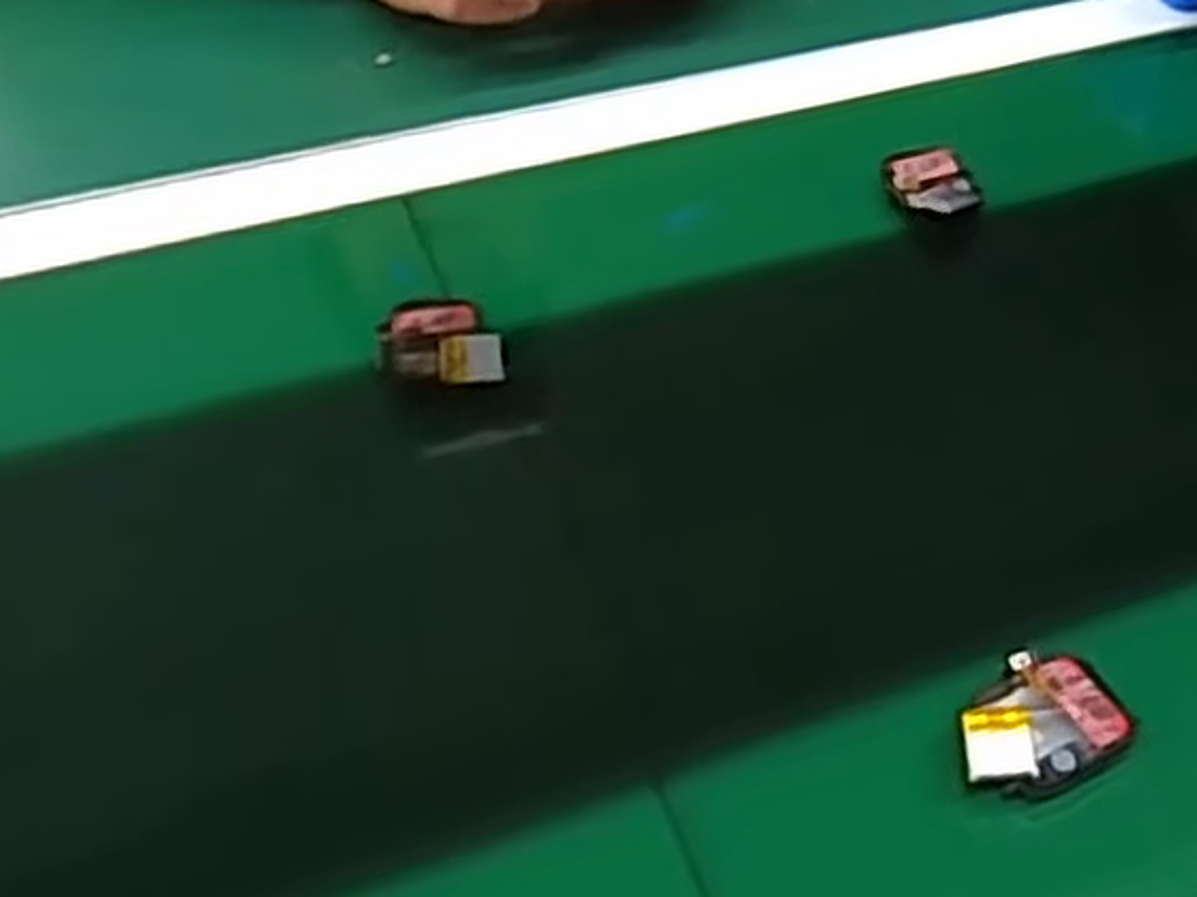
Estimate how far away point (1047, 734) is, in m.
0.444
